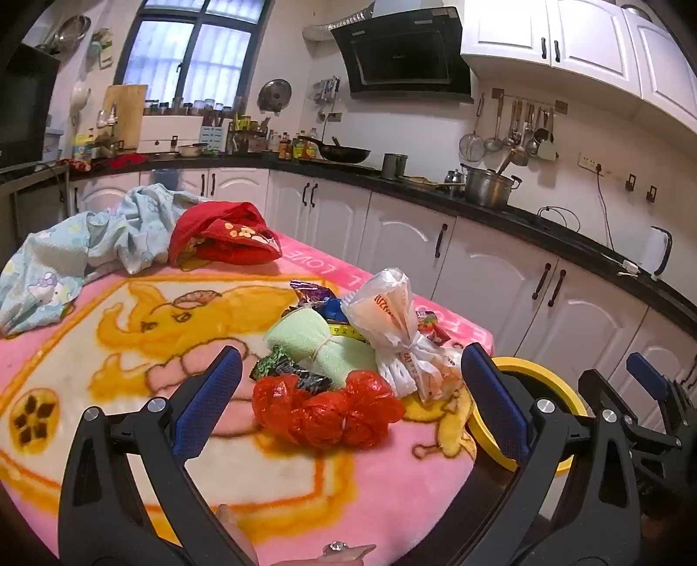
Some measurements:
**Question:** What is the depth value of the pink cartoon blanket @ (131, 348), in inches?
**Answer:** 9.4 inches

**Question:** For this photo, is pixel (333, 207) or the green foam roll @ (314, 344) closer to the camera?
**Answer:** the green foam roll @ (314, 344)

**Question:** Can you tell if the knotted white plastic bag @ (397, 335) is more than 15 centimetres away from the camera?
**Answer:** yes

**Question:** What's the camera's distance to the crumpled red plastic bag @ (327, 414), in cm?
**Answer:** 19.0 centimetres

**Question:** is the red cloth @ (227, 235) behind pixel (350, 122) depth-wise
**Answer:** no

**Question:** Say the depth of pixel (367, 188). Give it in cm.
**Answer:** 111.3 centimetres

